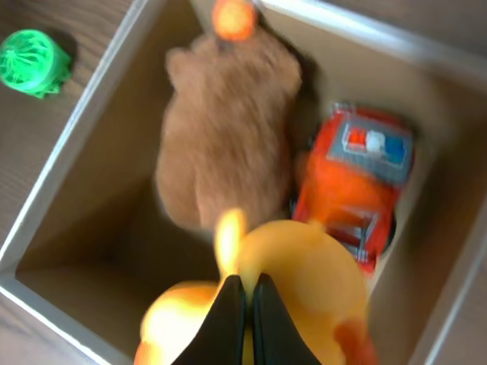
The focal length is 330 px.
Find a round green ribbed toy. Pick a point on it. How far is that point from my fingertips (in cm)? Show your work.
Where the fingertips would meet: pixel (244, 301), depth ≈ 9.5 cm
Round green ribbed toy: pixel (32, 62), depth ≈ 25.9 cm
Forward = object depth − fingertip depth = 25.9 − 9.5 = 16.4 cm
Right of the fingertips ≈ -16.9 cm
Down from the fingertips ≈ -12.9 cm
Straight-line distance = √(forward² + right² + down²) = √(16.4² + (-16.9)² + (-12.9)²) = 26.9 cm
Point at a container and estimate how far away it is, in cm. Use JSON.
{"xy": [96, 252], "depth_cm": 23.2}
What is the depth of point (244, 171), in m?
0.16
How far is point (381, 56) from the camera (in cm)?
15.6
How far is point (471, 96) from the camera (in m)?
0.15
